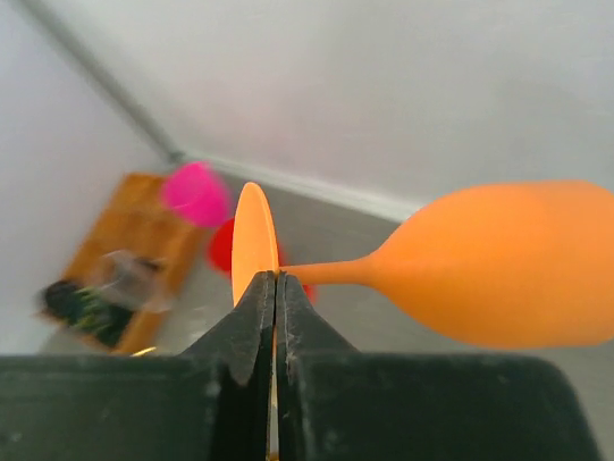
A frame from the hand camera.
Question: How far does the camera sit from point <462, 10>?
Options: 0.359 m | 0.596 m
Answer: 0.359 m

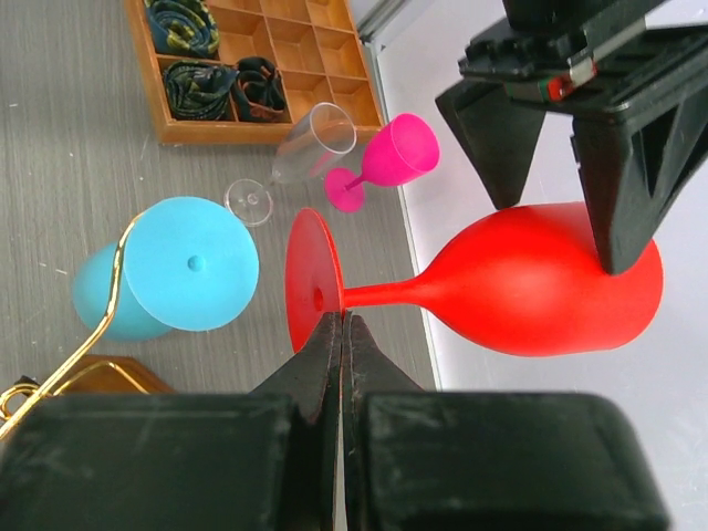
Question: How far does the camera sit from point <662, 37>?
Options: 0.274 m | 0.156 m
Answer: 0.156 m

